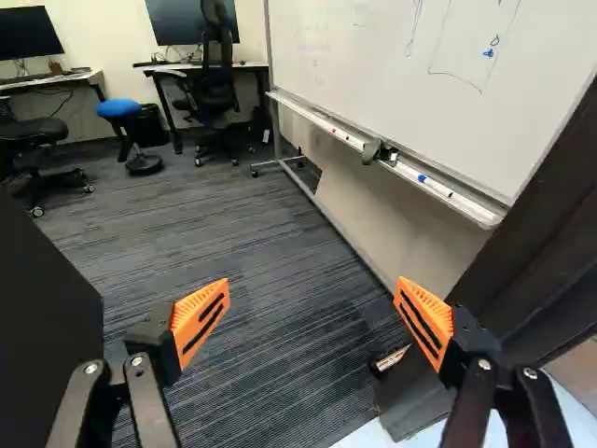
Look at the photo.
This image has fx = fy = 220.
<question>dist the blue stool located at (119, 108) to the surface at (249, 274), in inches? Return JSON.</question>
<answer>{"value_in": 69.3}</answer>
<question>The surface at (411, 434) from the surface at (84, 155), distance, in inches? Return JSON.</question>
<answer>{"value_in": 145.8}</answer>
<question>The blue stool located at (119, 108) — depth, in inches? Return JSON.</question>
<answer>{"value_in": 68.4}</answer>
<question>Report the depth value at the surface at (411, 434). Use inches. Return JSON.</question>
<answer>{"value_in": 25.6}</answer>
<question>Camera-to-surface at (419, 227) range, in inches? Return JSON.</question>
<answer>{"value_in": 37.5}</answer>
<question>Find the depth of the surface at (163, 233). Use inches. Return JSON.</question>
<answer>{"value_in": 59.5}</answer>
